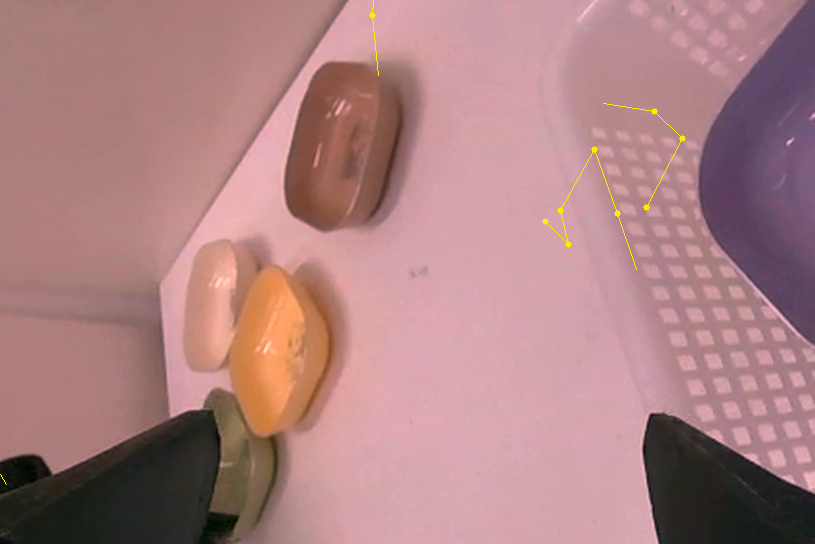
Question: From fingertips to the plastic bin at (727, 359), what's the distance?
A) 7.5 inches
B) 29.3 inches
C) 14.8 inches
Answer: A) 7.5 inches

